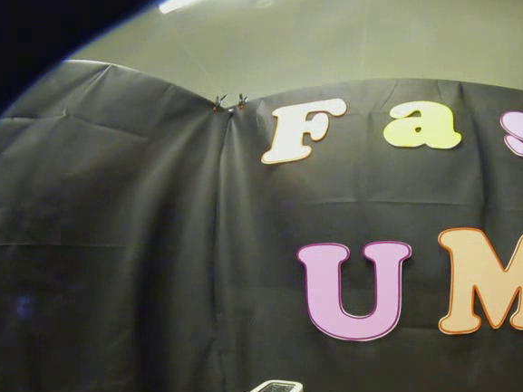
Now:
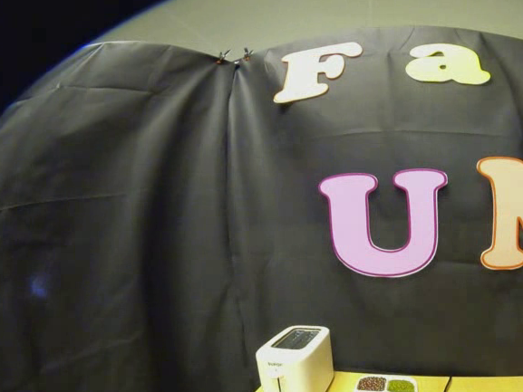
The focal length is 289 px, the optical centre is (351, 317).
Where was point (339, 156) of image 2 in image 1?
[317, 224]
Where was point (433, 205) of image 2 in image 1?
[398, 276]
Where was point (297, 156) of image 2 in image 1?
[280, 221]
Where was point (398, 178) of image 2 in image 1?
[367, 250]
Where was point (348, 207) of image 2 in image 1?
[322, 276]
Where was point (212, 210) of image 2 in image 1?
[201, 267]
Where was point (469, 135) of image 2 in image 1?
[434, 205]
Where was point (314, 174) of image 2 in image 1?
[294, 241]
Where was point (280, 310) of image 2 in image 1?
[259, 365]
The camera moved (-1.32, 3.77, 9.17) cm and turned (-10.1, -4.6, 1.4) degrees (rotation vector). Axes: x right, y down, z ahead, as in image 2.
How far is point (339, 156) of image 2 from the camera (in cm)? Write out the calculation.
Match in image 1: (317, 224)
Lens distortion: too large to triangulate
Estimated depth ~ 62.5 cm
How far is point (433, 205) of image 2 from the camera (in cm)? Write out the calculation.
Match in image 1: (398, 276)
Lens distortion: too large to triangulate
Estimated depth ~ 61.1 cm
